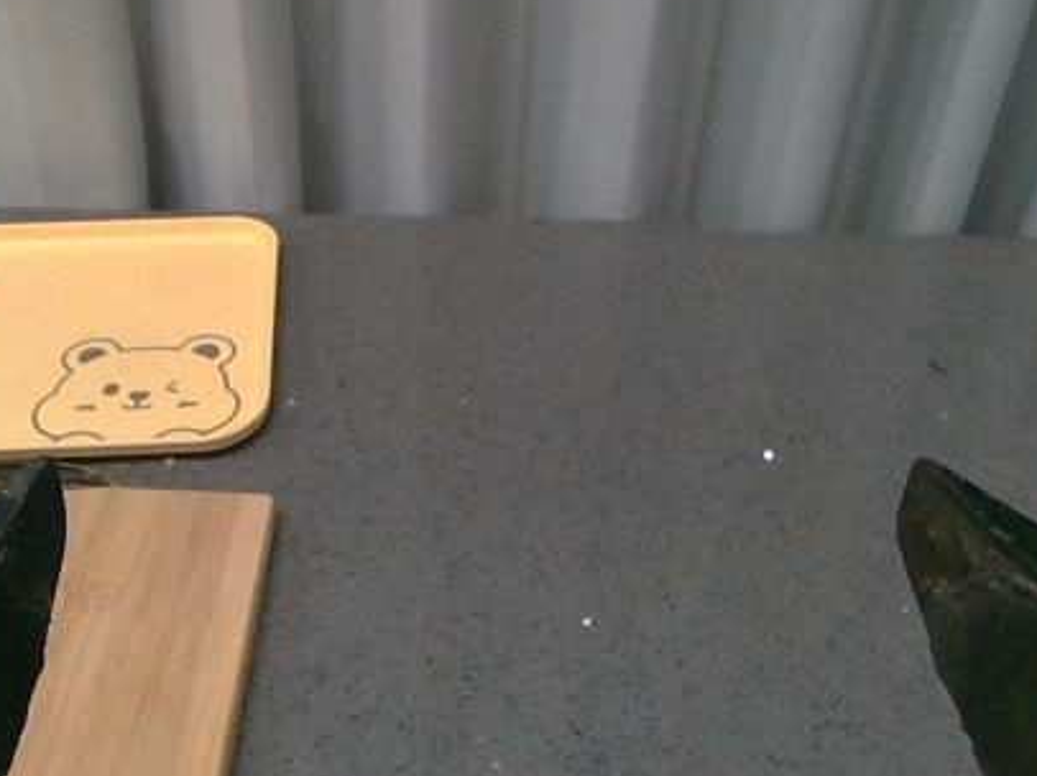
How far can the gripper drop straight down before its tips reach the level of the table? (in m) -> 0.259
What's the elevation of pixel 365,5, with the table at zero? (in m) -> 0.141
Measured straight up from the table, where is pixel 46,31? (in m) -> 0.133
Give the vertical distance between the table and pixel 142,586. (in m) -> 0.022
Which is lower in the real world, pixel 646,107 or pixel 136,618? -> pixel 136,618
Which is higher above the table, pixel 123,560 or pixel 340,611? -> pixel 123,560
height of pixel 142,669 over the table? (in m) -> 0.023
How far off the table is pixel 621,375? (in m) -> 0.000
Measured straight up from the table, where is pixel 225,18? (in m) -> 0.139
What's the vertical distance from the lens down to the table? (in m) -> 0.329
